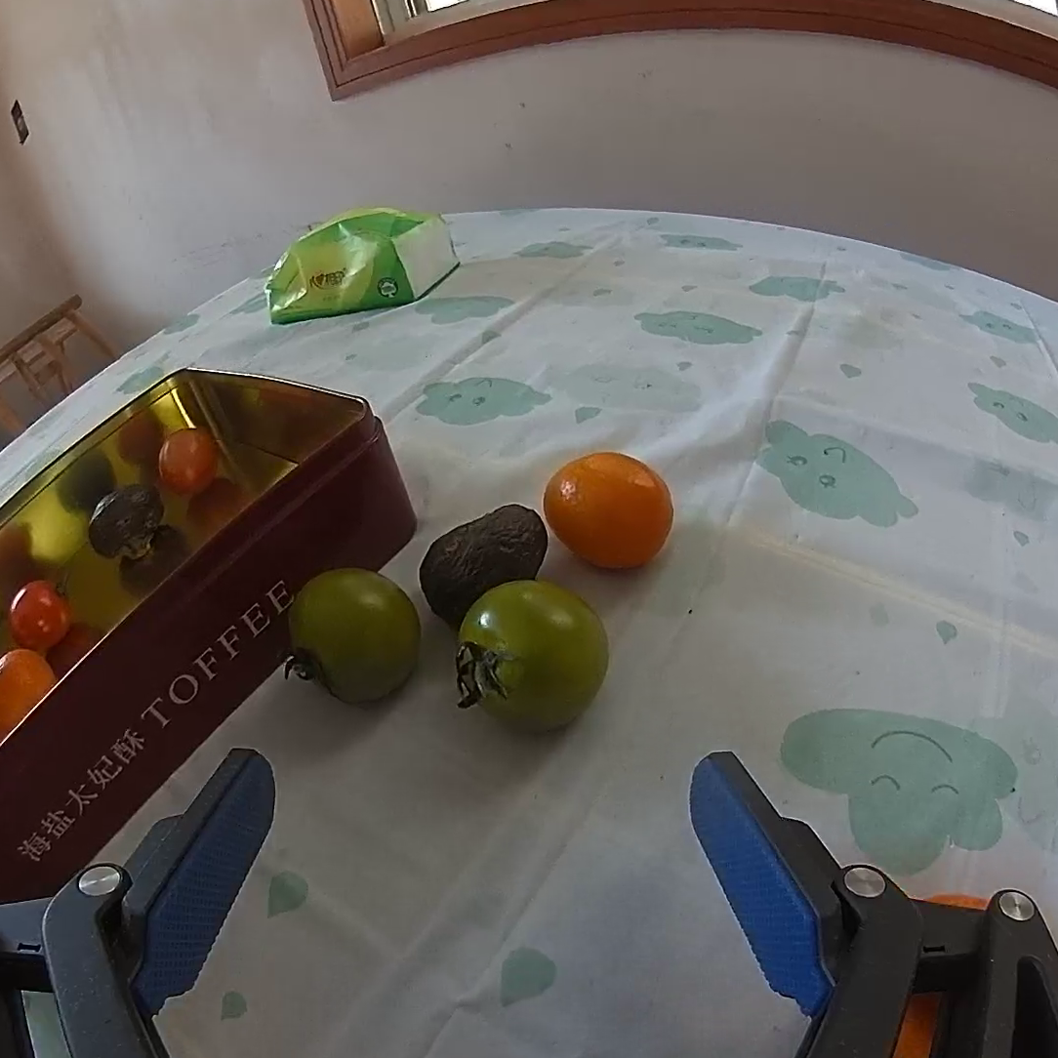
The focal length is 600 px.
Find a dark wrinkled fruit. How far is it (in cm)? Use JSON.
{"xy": [497, 549], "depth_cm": 16.4}
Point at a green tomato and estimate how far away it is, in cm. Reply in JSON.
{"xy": [535, 646], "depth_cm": 13.5}
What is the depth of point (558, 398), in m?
0.261
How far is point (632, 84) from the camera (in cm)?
53.8
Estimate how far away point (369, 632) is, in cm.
15.1
